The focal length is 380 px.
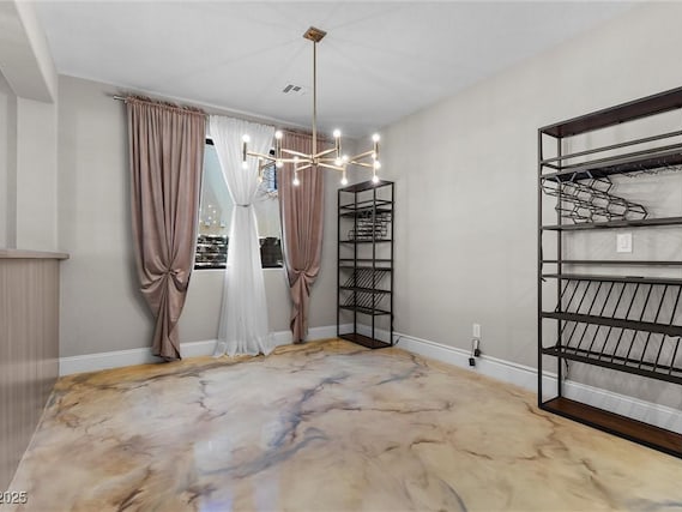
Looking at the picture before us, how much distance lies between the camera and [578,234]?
2676 mm

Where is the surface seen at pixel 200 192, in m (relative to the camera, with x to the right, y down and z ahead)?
(-1.43, -0.65, 3.89)

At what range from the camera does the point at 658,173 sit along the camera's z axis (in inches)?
90.2

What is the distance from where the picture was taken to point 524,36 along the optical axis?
107 inches

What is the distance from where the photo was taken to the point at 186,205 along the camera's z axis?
3.77m

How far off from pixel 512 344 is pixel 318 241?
95.9 inches

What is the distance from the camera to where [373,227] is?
4.21 metres

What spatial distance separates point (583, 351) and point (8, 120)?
14.9 feet

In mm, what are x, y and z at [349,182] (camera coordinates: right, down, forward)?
(112, -976, 5070)

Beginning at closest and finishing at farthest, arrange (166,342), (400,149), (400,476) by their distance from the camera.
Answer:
1. (400,476)
2. (166,342)
3. (400,149)

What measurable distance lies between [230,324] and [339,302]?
1.47 metres

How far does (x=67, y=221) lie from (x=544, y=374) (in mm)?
4188

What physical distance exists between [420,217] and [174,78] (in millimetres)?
2692

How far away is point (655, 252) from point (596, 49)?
1426 millimetres

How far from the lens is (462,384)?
310 cm

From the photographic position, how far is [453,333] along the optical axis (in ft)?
12.0

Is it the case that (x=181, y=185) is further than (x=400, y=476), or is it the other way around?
(x=181, y=185)

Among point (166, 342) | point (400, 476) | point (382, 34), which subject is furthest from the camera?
point (166, 342)

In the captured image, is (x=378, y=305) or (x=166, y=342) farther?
(x=378, y=305)

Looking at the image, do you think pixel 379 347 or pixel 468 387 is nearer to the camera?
pixel 468 387

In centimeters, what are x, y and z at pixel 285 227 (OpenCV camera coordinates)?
(-64, -33, 440)

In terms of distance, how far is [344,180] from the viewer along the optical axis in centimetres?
262

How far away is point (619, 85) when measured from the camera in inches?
97.6
